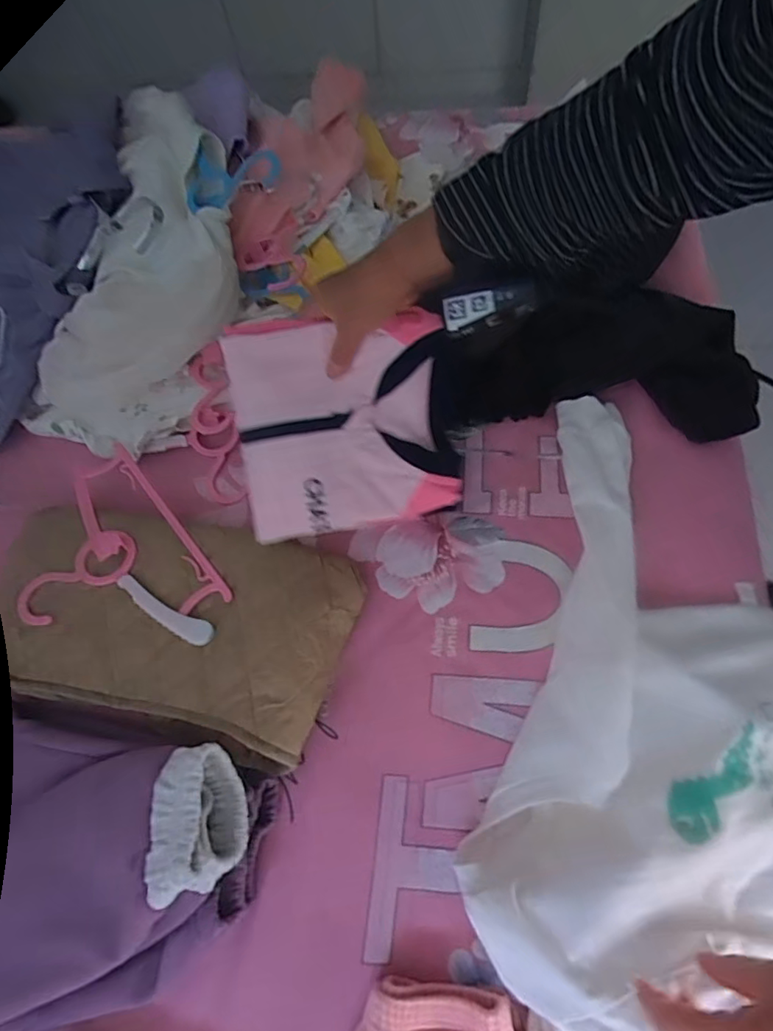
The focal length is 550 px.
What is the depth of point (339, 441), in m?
0.458
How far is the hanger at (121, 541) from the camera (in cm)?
51.3
